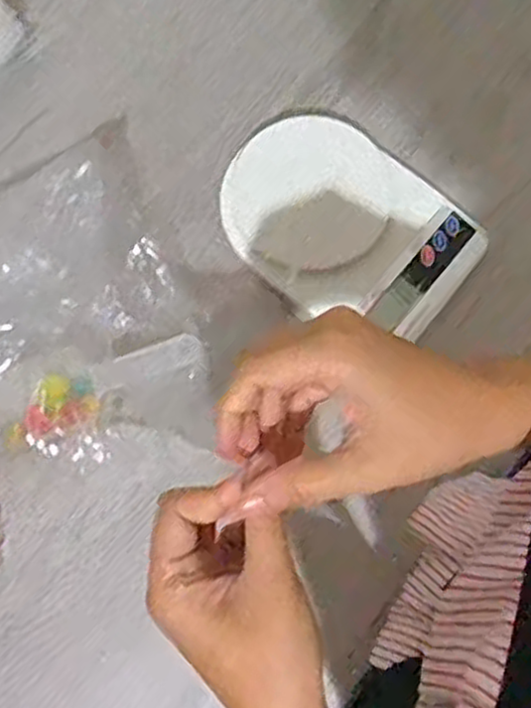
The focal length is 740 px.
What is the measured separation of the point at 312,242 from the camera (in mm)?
518

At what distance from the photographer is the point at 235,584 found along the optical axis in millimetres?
309

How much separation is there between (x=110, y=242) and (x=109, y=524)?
19.3cm

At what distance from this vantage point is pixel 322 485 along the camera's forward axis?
29.5 centimetres

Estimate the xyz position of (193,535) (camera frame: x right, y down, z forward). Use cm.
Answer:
(-2.9, 7.3, 31.4)

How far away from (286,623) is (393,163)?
336 mm

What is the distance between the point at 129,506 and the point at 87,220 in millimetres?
197

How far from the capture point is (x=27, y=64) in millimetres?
569

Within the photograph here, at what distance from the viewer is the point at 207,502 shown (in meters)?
0.321

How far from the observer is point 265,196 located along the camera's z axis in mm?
517

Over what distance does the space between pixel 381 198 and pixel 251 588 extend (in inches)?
12.08

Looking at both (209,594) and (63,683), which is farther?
(63,683)

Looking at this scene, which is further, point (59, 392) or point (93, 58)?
point (93, 58)

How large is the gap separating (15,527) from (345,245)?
0.293 metres

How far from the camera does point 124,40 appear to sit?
573 mm

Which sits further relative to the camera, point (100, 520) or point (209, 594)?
point (100, 520)

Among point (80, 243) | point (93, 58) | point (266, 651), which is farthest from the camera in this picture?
point (93, 58)

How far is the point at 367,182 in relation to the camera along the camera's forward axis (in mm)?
518

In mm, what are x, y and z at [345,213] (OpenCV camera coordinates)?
(58, -101, 519)

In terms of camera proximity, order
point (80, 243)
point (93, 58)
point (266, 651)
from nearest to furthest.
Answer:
point (266, 651), point (80, 243), point (93, 58)

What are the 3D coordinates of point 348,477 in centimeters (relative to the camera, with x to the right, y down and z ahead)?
(3.3, 4.8, 29.5)

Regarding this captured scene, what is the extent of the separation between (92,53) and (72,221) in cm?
16.4

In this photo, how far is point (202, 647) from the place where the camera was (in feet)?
0.995
